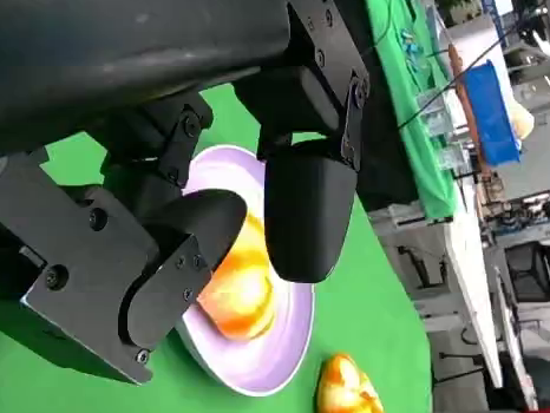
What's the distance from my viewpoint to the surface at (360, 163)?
107.6 cm.
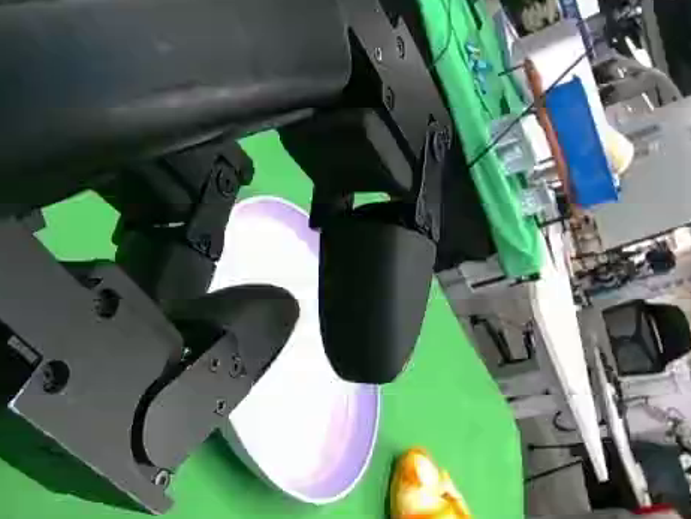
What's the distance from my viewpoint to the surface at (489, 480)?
69.8 cm.
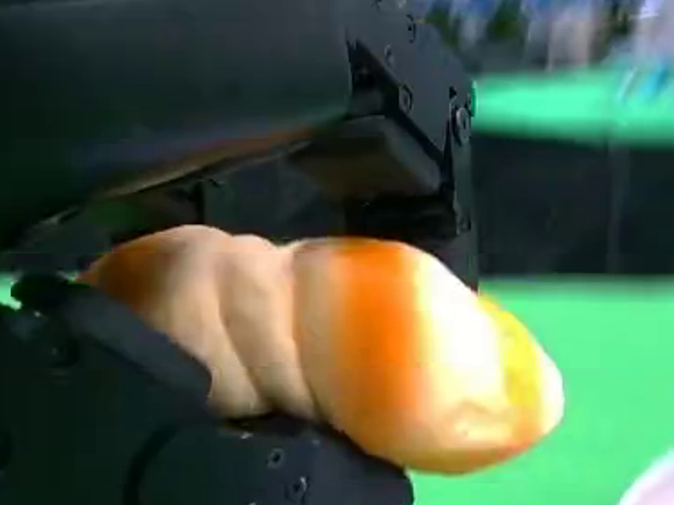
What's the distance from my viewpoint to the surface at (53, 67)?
6.4 cm.
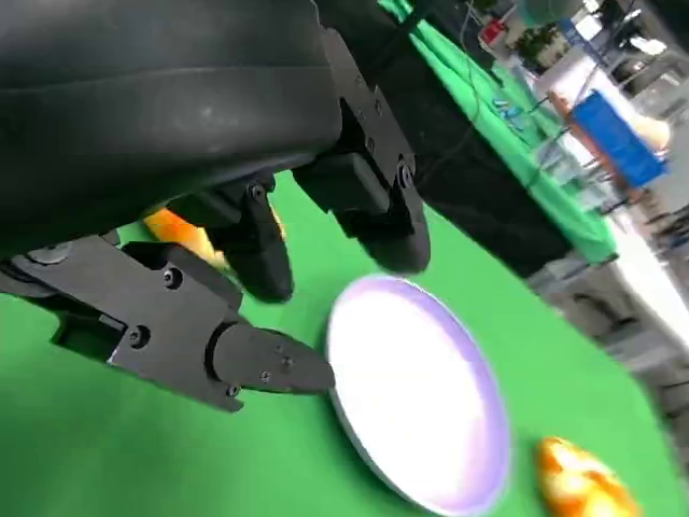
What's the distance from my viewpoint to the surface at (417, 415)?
33.9 cm.
